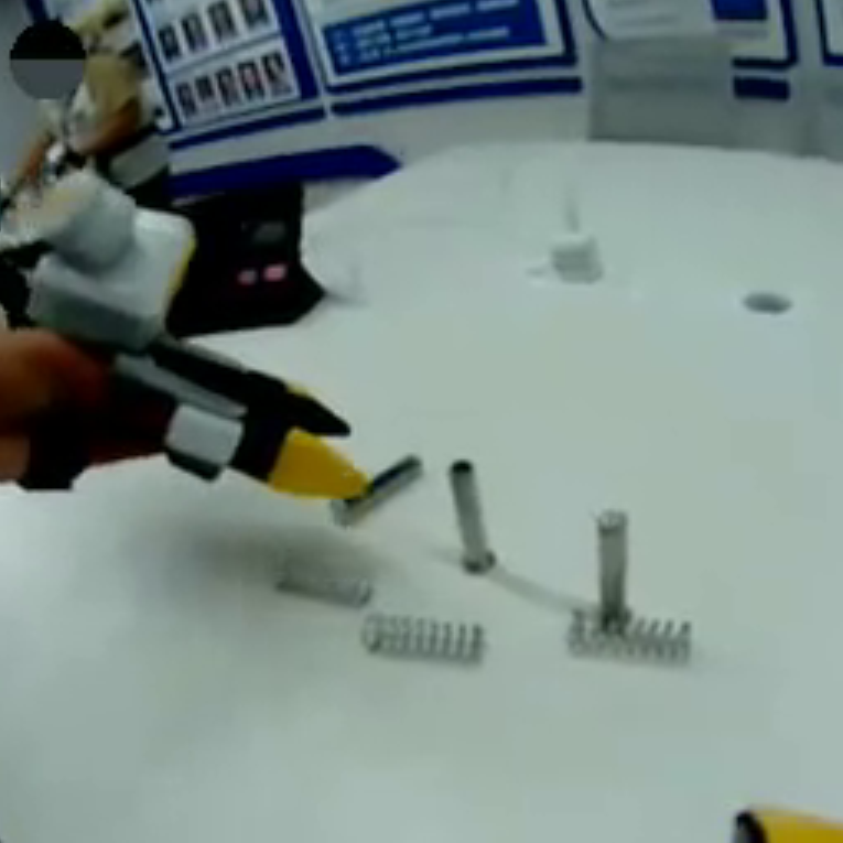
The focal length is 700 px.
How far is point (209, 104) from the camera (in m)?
3.081
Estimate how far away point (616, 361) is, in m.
0.448
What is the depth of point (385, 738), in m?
0.268
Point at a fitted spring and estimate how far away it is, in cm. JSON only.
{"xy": [388, 636], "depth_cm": 30.7}
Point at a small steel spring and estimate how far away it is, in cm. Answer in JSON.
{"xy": [636, 639], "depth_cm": 27.0}
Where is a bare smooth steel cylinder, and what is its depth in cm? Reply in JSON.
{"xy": [461, 471], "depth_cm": 30.5}
